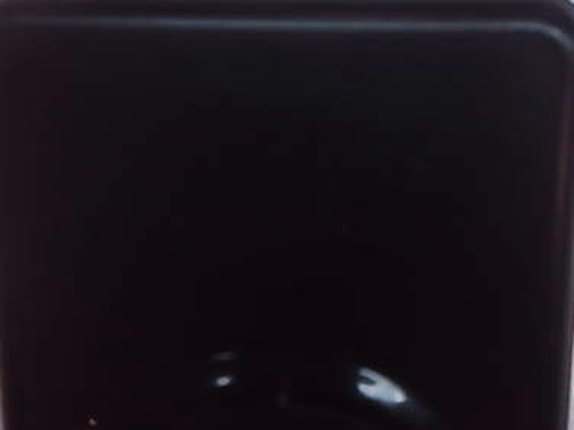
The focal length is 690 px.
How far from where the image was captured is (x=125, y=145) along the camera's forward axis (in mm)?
78

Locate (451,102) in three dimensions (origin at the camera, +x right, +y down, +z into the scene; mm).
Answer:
(18, -12, 73)

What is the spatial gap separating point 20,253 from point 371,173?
0.135ft

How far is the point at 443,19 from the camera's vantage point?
7.1cm

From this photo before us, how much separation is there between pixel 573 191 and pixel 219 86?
4.1cm

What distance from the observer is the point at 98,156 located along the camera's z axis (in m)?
0.08

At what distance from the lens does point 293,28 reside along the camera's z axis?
7.2cm

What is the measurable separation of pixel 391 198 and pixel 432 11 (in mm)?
21

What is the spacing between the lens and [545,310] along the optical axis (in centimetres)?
7.8

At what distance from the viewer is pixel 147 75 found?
0.248ft

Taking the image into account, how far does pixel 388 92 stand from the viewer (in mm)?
74

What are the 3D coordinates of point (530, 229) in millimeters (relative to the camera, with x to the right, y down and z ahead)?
(27, 2, 76)

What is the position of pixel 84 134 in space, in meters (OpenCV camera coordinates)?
(-0.022, -0.009, 0.078)

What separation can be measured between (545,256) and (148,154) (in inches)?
1.81

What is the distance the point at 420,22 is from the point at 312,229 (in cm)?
2.5

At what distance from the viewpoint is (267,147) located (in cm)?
7.7

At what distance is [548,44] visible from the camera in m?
0.07
